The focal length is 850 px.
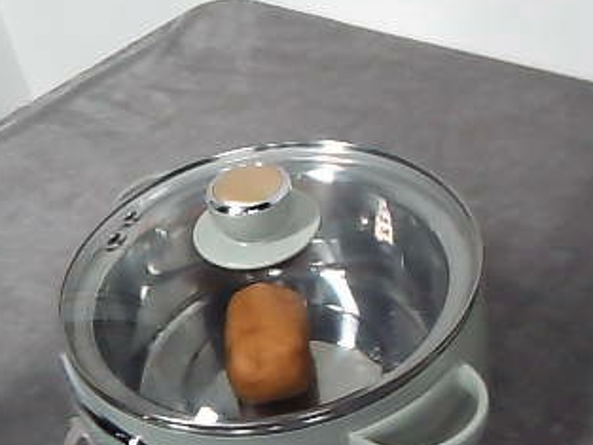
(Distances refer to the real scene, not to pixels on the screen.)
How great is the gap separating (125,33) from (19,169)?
55.4 cm

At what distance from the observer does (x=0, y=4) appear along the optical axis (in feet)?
5.306

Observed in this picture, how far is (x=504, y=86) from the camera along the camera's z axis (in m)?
0.863

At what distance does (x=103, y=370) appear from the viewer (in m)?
0.453

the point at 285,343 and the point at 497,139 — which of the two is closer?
the point at 285,343

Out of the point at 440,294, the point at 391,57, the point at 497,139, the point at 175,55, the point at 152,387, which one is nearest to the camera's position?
the point at 440,294

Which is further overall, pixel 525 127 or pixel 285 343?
pixel 525 127

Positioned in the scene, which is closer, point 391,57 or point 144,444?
point 144,444

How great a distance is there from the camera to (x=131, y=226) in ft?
1.770

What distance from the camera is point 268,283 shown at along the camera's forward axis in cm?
55.1

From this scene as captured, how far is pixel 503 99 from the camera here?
2.771ft

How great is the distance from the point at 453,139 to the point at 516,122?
5.9cm

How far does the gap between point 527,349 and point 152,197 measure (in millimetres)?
273

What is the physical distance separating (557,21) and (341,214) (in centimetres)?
40.5

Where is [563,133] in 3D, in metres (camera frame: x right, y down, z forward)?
(0.234, -0.077, 0.786)

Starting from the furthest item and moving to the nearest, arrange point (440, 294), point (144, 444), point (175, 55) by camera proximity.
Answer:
1. point (175, 55)
2. point (440, 294)
3. point (144, 444)

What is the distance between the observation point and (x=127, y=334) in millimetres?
521

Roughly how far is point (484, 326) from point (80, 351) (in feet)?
0.720

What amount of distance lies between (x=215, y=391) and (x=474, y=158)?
0.347 meters

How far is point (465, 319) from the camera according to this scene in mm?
435

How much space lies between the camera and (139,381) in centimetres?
53.1

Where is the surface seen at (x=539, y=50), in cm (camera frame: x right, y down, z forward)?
(23.5, -16.7, 87.5)

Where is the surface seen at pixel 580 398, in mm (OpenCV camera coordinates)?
(180, 112, 553)
